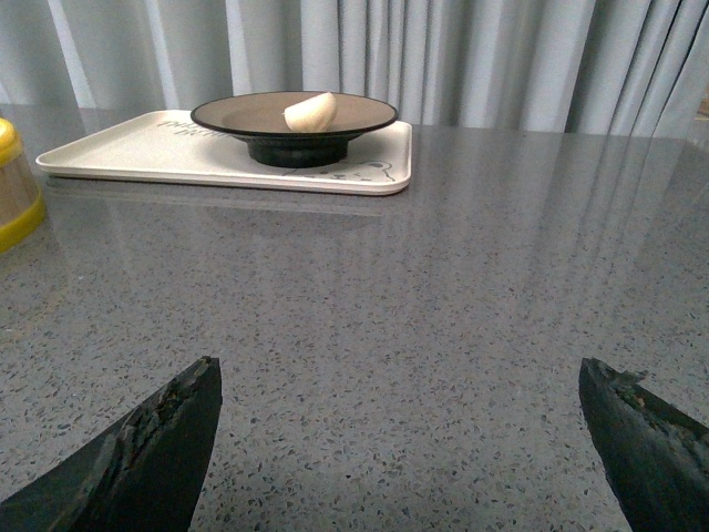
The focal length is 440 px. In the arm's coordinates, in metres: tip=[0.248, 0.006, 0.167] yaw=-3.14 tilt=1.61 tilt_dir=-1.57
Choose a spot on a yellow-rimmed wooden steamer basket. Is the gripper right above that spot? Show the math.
Yellow-rimmed wooden steamer basket: pixel (20, 194)
Spot straight below the gripper: below the image
Gap right in the image ≈ -0.258 m
Gap up in the image ≈ 0.231 m
Image right, in the arm's axes = (cos(yaw), sin(yaw)) = (cos(-3.14), sin(-3.14)) = (-1.000, -0.002)
Image up, in the arm's axes = (-sin(yaw), cos(yaw)) = (0.002, -1.000)
Move = gap right × image right + gap up × image up = -0.258 × (-1.000, -0.002) + 0.231 × (0.002, -1.000) = (0.258, -0.230) m
New position = tip + move = (0.248, 0.006) + (0.258, -0.230) = (0.506, -0.224) m
Length of the move = √(0.258² + (-0.230)²) = 0.346 m
Lined up (within 0.02 m)? 0.346 ≥ 0.02, so no
